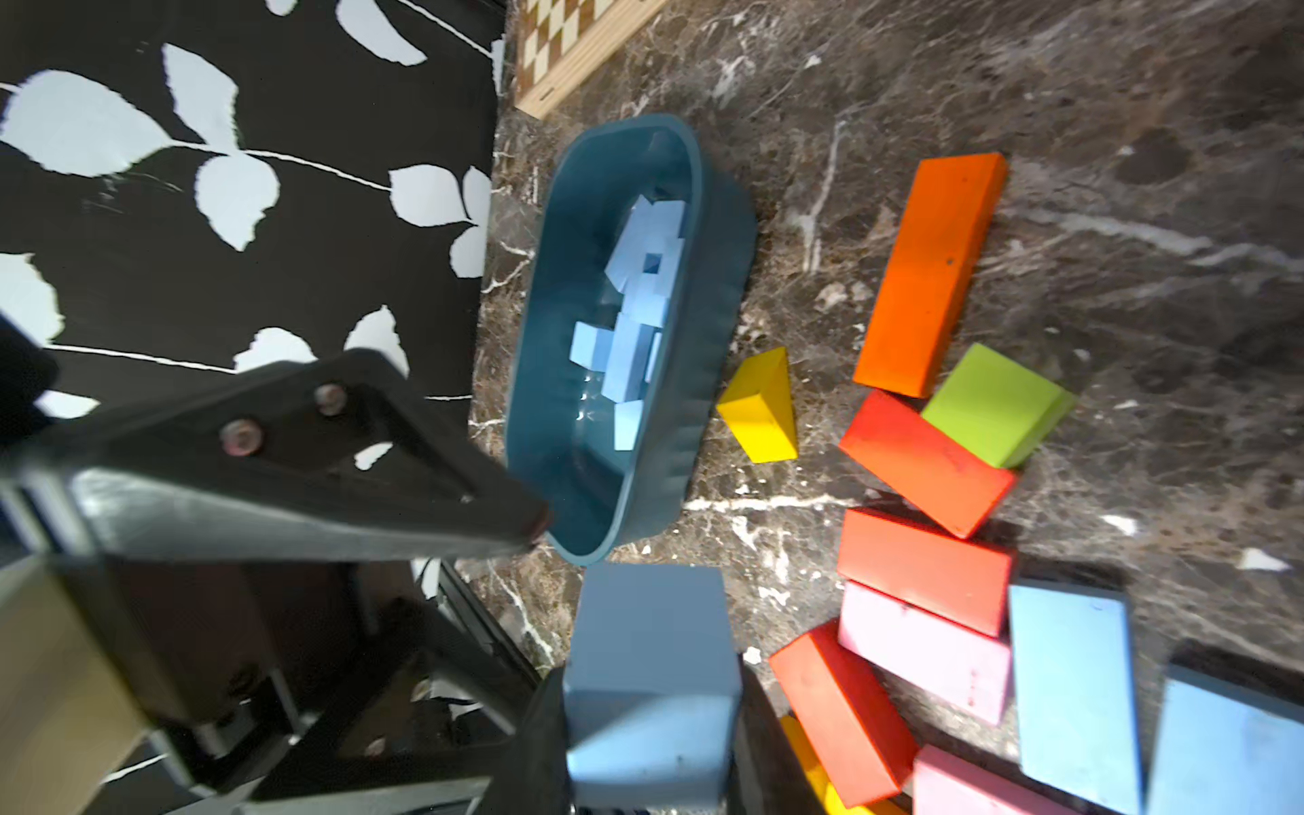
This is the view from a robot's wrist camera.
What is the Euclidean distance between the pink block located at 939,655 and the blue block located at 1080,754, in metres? 0.043m.
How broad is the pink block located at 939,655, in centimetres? 2.8cm.
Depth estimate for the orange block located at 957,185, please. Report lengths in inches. 7.1in.
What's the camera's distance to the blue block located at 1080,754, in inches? 5.8in.
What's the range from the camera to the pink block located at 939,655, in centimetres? 17.8cm.
